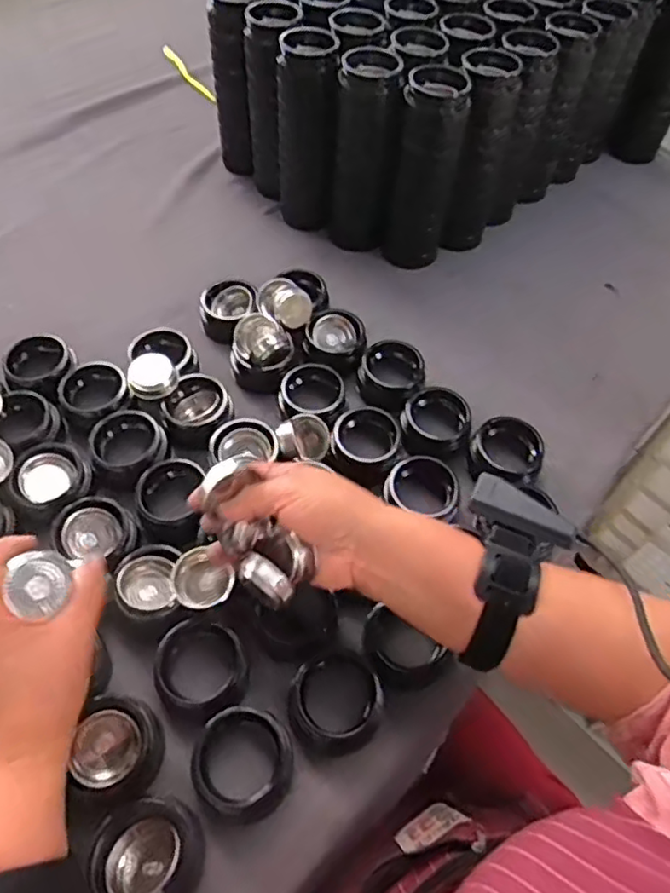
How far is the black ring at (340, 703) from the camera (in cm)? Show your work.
Edges: (336, 650), (336, 756)
Physical span: about 7.7 cm
Span in pixels = 756 - 650 = 106 px
Focal length: about 620 px
Depth = focal length * physical span / span in pixels = 620 * 7.7 / 106 = 45.0 cm
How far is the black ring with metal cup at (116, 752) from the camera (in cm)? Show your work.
Edges: (111, 696), (111, 805)
Physical span: about 7.3 cm
Span in pixels = 805 - 696 = 109 px
Depth = focal length * physical span / span in pixels = 620 * 7.3 / 109 = 41.5 cm
